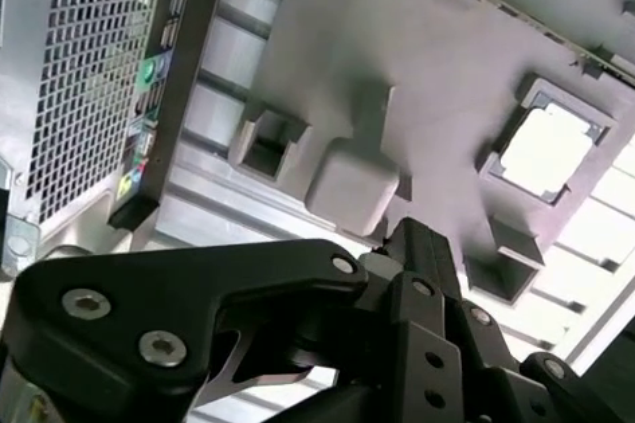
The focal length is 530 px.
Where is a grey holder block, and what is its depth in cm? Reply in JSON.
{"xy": [269, 136], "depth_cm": 31.8}
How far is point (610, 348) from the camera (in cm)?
142.1
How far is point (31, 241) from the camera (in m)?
0.203
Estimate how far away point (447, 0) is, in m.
0.286
